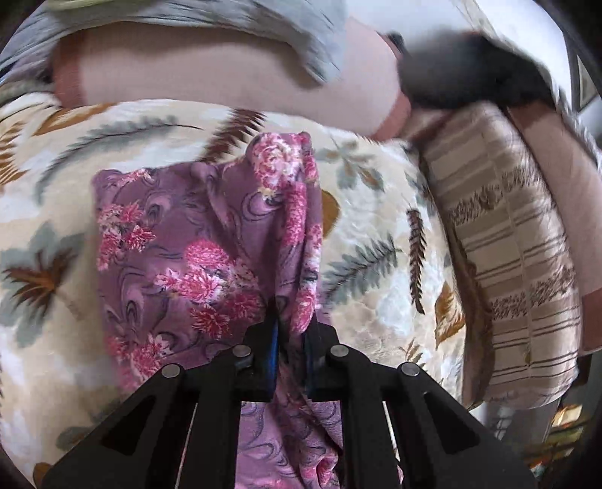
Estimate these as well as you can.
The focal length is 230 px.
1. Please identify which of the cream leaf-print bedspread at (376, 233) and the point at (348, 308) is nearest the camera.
the point at (348, 308)
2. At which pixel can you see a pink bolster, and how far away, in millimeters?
(225, 71), 281 mm
